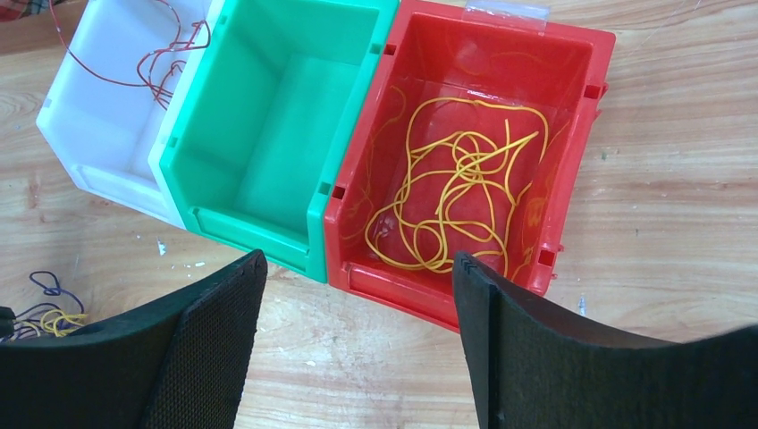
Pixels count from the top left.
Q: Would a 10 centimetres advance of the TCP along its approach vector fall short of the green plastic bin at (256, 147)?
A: Yes
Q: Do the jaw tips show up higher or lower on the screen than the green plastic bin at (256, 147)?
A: Lower
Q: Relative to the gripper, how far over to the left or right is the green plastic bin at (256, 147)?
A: Left: 9 centimetres
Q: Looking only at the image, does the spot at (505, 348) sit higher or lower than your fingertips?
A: Lower
